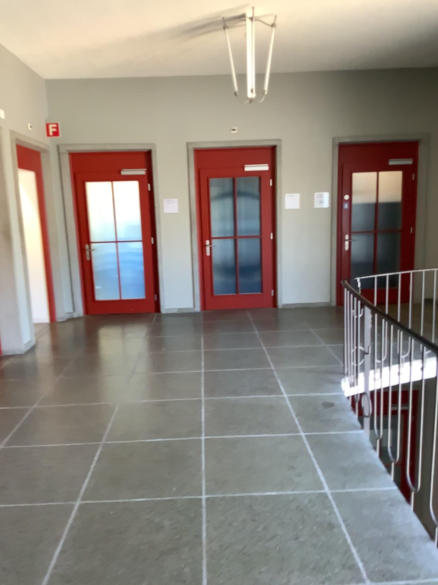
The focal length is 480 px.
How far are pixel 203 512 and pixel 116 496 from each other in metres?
0.51

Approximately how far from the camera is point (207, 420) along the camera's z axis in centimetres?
357

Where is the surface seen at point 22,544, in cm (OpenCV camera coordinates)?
(-93, 122, 228)

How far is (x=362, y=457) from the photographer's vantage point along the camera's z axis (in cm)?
297

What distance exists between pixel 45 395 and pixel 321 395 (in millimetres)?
2328

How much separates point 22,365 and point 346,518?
3.63 meters

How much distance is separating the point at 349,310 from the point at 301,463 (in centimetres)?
122

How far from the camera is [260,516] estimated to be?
244 centimetres

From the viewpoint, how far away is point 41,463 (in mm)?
3006

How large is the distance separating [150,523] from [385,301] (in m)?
3.10

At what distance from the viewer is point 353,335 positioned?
348cm

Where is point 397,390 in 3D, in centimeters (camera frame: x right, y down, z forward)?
(101, 59, 269)

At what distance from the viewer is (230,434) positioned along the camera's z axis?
11.0 ft

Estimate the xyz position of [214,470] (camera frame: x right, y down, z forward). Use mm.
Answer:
(-22, 1107, 2879)

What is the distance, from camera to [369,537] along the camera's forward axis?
7.47ft

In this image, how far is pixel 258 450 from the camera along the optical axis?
311cm

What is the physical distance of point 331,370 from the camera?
4.49 metres
